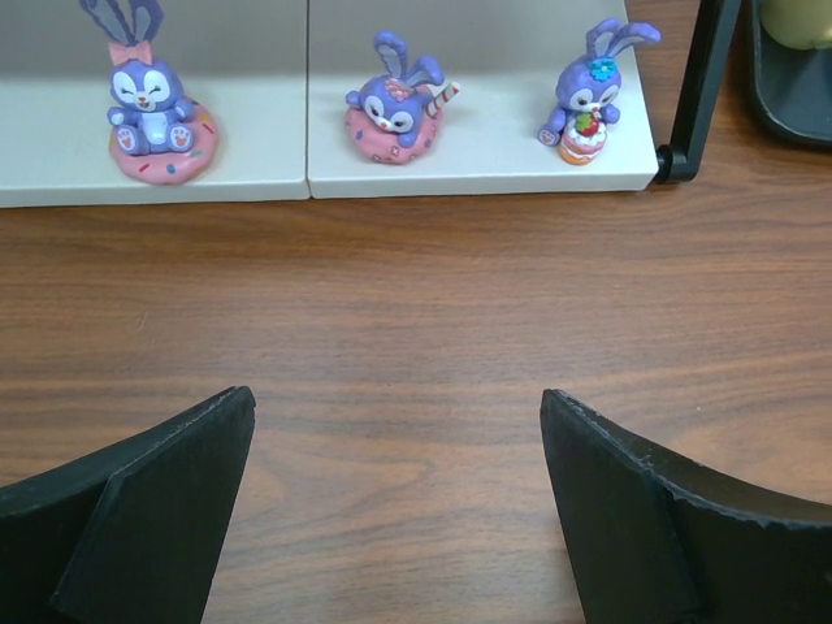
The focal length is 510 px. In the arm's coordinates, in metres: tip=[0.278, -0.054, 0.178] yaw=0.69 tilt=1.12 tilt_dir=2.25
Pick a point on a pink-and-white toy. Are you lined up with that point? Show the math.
Pink-and-white toy: pixel (394, 116)
Where the gripper would land if it went straight down: (398, 432)
Offset right in the image: about -0.004 m
Offset up in the image: about 0.166 m
Image right, in the arm's axes = (cos(yaw), sin(yaw)) = (cos(0.69), sin(0.69)) = (0.771, 0.637)
Image up, in the arm's axes = (-sin(yaw), cos(yaw)) = (-0.637, 0.771)
Move = offset right * image right + offset up * image up = -0.004 * (0.771, 0.637) + 0.166 * (-0.637, 0.771) = (-0.109, 0.125) m
Goal = tip + move = (0.278, -0.054) + (-0.109, 0.125) = (0.169, 0.071) m
Distance to move = sqrt((-0.109)^2 + 0.125^2) = 0.166 m
Lined up (within 0.02 m)? 0.166 >= 0.02, so no
